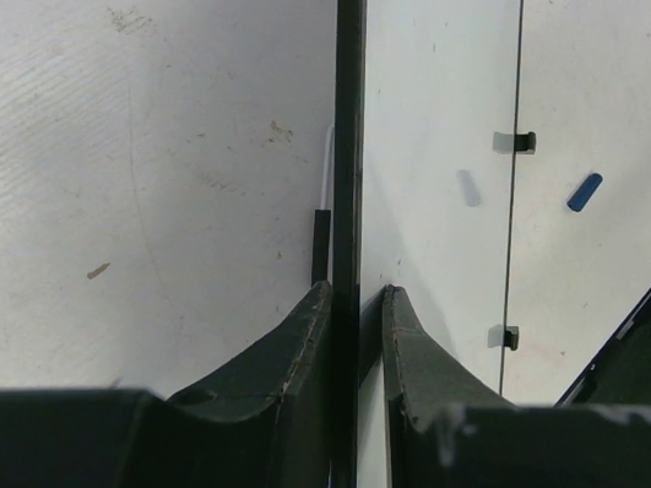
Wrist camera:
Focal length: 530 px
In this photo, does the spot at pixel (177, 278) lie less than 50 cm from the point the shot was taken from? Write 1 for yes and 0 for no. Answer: 1
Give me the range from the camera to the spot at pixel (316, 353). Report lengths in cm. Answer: The spot at pixel (316, 353) sits about 10.1 cm away.
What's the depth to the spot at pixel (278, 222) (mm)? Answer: Around 331 mm.
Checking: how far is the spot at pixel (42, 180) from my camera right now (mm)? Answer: Its depth is about 273 mm.
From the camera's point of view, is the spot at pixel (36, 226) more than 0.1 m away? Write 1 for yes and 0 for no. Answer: 1
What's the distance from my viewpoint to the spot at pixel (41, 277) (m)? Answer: Estimated at 0.280 m.
